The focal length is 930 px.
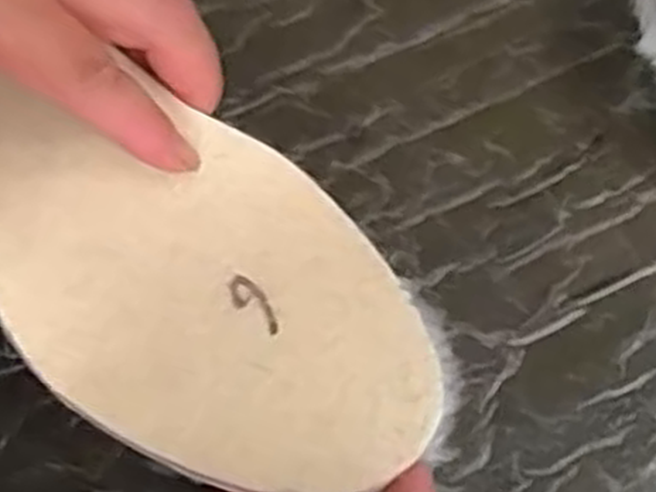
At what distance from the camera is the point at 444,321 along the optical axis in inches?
11.78

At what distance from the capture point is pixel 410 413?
10.41 inches

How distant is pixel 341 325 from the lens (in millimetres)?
282

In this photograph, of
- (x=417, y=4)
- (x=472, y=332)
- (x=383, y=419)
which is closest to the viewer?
(x=383, y=419)

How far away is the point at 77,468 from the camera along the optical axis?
0.296 metres

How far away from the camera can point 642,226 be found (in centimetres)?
30.6

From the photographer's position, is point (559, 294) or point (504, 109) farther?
point (504, 109)

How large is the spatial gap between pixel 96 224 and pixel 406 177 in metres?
0.102

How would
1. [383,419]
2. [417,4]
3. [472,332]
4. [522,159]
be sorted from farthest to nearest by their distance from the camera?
[417,4] → [522,159] → [472,332] → [383,419]

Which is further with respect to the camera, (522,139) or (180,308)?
(522,139)

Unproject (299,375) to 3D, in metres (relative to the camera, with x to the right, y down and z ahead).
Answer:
(-0.007, 0.037, 0.276)

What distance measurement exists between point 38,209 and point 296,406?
10.0 cm

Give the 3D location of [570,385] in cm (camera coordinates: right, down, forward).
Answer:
(7.5, 4.3, 28.1)

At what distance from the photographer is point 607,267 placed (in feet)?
0.987

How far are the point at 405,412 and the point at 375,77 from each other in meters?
0.145

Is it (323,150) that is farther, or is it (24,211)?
(323,150)

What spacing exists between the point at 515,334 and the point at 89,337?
12.6 cm

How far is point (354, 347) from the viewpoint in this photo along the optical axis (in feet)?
0.911

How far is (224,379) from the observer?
27.8cm

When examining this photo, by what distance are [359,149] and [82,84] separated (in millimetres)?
101

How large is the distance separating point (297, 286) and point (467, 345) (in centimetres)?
5.7

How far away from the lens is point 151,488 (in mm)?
289

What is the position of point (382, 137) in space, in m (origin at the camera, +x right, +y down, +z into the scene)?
(0.021, -0.039, 0.342)
